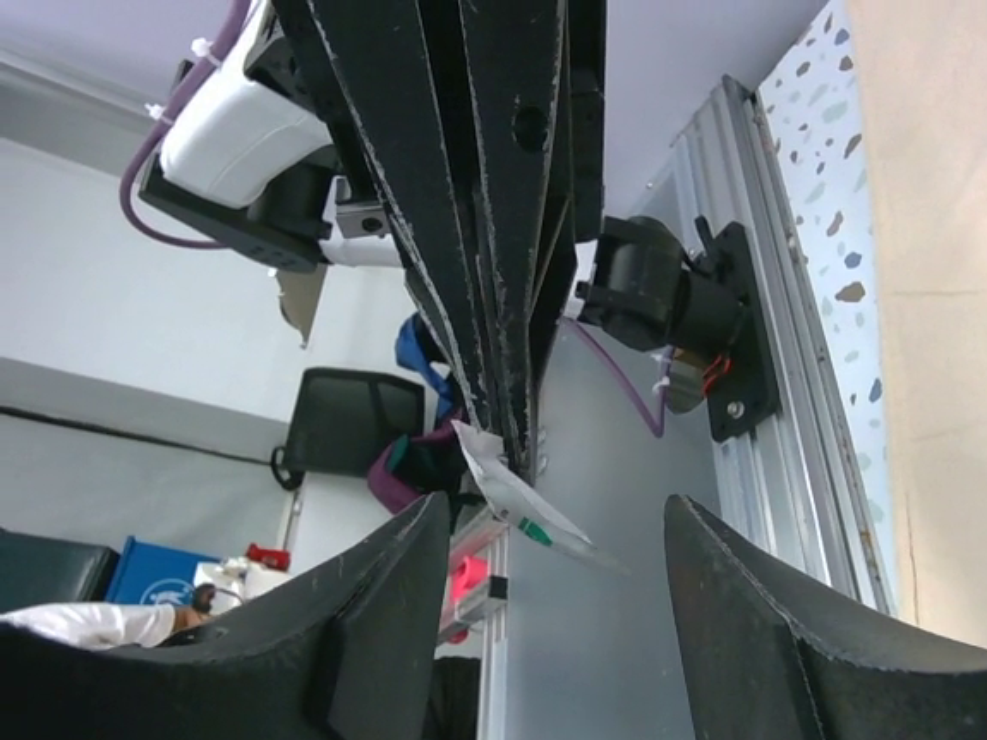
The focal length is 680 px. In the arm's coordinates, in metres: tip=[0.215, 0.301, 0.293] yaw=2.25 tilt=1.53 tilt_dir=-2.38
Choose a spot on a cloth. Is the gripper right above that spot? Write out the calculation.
Cloth: at (979, 90)
Spot straight below the gripper: (556, 503)
Gap right in the image ≈ 0.040 m
Gap up in the image ≈ 0.329 m
Image right, in the arm's axes = (cos(yaw), sin(yaw)) = (cos(2.25), sin(2.25)) = (-0.628, 0.778)
Image up, in the arm's axes = (-sin(yaw), cos(yaw)) = (-0.778, -0.628)
Move = gap right × image right + gap up × image up = 0.040 × (-0.628, 0.778) + 0.329 × (-0.778, -0.628) = (-0.281, -0.175) m
Target = tip + move = (0.215, 0.301) + (-0.281, -0.175) = (-0.066, 0.126) m
Distance to move = √((-0.281)² + (-0.175)²) = 0.331 m
Lined up (within 0.02 m)? 0.331 ≥ 0.02, so no
